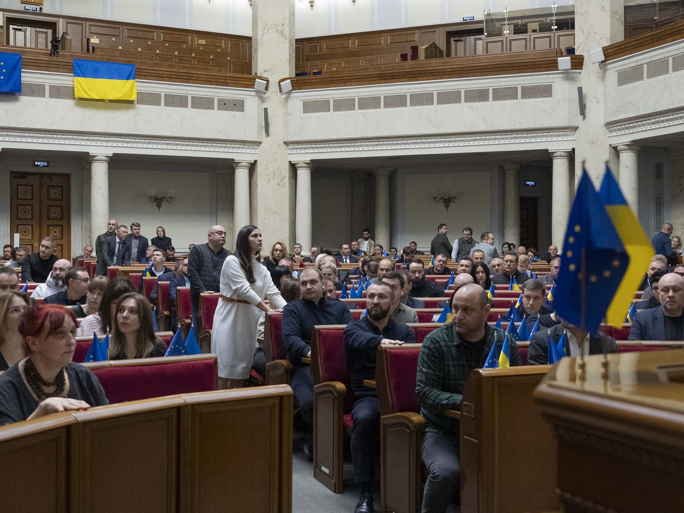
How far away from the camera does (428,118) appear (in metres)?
15.3

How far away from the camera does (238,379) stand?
535 cm

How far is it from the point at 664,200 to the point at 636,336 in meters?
11.1

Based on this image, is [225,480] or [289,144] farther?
[289,144]

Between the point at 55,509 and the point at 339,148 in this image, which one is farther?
the point at 339,148

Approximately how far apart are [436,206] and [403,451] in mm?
14778

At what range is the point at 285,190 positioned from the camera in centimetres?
1624

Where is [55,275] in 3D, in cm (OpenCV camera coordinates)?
(-251, 17, 635)

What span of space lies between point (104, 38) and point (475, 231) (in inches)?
406

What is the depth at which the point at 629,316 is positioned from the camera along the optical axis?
18.8 feet

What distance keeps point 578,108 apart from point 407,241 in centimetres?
551

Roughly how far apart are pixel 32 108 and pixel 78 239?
3604 millimetres

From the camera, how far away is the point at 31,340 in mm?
2540

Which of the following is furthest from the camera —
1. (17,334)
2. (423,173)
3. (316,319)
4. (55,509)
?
(423,173)

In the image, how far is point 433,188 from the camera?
18.1 meters

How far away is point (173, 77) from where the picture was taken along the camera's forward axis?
15562 millimetres

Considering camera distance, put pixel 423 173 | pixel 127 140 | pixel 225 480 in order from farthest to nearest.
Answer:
1. pixel 423 173
2. pixel 127 140
3. pixel 225 480

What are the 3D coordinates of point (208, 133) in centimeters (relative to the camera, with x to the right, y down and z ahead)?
(-291, -268, 1583)

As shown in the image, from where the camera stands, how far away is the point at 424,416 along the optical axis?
11.7ft

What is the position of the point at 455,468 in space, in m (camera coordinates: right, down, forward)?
(0.50, 0.94, 3.23)

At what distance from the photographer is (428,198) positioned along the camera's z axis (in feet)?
59.5

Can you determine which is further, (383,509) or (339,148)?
(339,148)

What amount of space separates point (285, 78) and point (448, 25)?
202 inches
